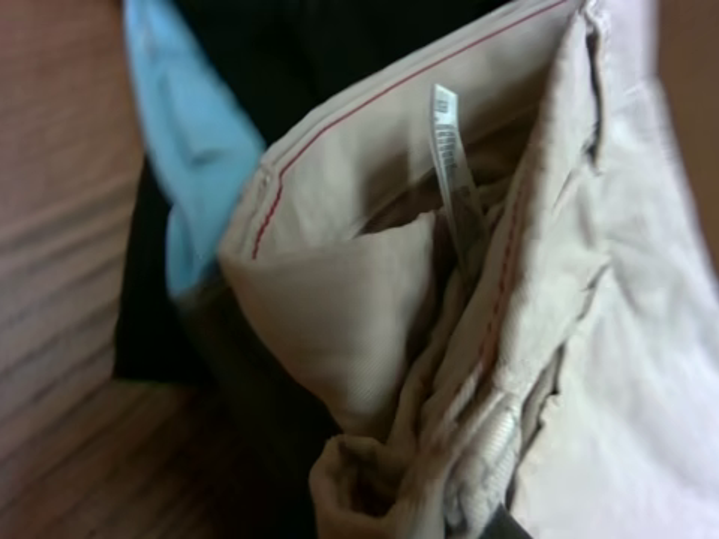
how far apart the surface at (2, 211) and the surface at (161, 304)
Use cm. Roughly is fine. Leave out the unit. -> 5
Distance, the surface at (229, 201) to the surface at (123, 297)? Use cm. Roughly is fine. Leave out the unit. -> 5
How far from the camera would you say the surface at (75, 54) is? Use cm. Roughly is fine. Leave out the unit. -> 18
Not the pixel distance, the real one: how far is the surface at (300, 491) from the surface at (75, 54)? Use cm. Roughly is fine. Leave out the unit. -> 17
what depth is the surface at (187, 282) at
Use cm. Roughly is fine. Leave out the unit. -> 17
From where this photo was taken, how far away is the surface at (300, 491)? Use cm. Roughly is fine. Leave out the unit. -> 18
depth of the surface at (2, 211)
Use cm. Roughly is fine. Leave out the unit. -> 16
